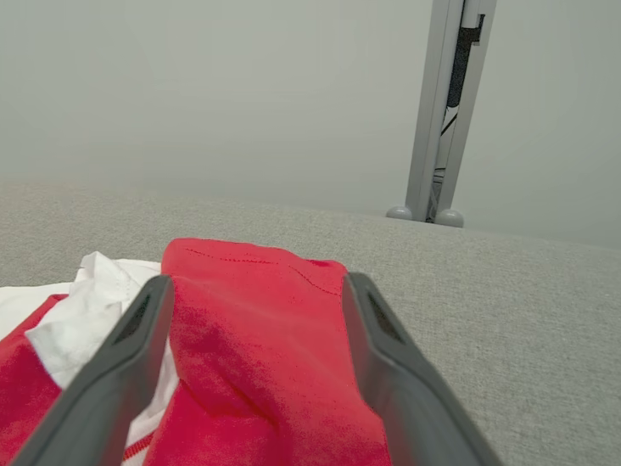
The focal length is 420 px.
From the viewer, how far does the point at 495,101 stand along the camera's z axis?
0.577m

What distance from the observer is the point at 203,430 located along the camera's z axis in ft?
0.473

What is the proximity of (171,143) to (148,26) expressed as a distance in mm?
183

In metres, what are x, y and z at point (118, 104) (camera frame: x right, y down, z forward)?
(-0.334, -0.224, 0.695)

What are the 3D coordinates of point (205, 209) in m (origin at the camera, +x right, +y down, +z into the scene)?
(-0.101, -0.023, 0.394)

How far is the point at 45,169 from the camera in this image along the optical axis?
31.71 inches

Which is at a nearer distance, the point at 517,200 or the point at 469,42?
the point at 469,42

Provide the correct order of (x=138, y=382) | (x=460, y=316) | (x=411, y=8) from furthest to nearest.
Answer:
(x=411, y=8)
(x=460, y=316)
(x=138, y=382)

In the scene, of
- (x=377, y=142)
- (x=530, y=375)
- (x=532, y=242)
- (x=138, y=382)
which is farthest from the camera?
(x=377, y=142)

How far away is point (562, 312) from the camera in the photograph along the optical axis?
0.888 ft

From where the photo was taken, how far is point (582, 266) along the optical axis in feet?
1.083

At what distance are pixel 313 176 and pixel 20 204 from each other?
0.415 meters

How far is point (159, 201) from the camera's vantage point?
41.2 cm

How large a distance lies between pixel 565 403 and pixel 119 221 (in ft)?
1.139

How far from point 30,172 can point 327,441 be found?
3.075 ft

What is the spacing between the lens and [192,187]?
2.419 ft

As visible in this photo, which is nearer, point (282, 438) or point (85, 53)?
point (282, 438)

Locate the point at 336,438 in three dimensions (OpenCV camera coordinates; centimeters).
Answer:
(0.8, 6.7, 13.5)

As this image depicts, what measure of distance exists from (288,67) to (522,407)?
0.529 meters

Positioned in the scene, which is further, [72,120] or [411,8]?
[72,120]

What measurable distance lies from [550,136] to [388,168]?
0.203 metres

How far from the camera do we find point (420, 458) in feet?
0.220

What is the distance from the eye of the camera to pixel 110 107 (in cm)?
70.1
